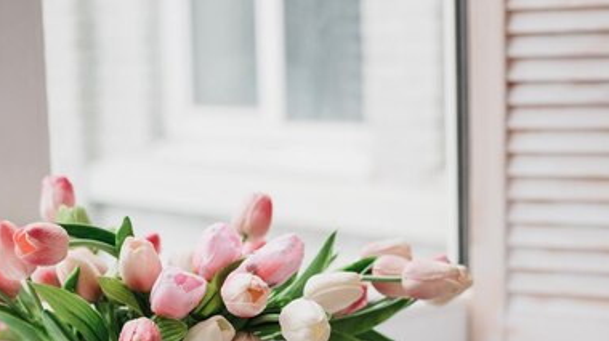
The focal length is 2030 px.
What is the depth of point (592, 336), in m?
2.028
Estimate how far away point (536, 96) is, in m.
2.022
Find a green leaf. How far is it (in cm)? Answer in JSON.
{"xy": [371, 316], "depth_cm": 162.3}
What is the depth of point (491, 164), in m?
2.059
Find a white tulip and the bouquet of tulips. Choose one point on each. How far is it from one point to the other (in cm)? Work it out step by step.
White tulip: pixel (334, 290), depth ~ 153.2 cm
Bouquet of tulips: pixel (175, 301), depth ~ 148.7 cm
Difference across the image ~ 11.9 cm
Depth difference = 153.2 - 148.7 = 4.5 cm
Distance = sqrt(difference across the image**2 + depth difference**2) = sqrt(11.9**2 + 4.5**2) = 12.7 cm
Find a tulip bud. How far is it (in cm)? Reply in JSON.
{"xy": [435, 280], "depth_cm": 158.4}
